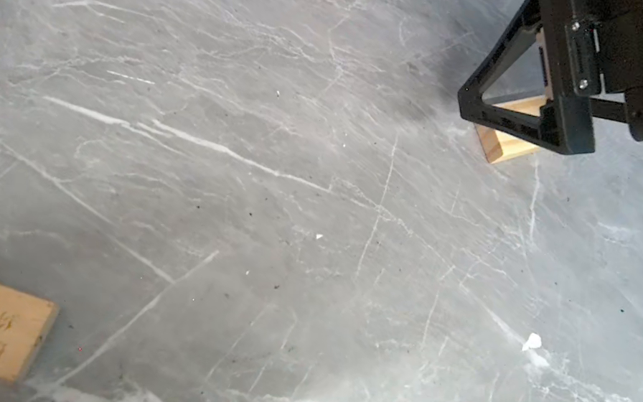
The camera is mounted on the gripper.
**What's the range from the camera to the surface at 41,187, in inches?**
8 inches

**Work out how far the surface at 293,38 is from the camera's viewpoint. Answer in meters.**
0.25 meters

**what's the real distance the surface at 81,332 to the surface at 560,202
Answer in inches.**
10 inches

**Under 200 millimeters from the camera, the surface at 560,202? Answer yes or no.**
no

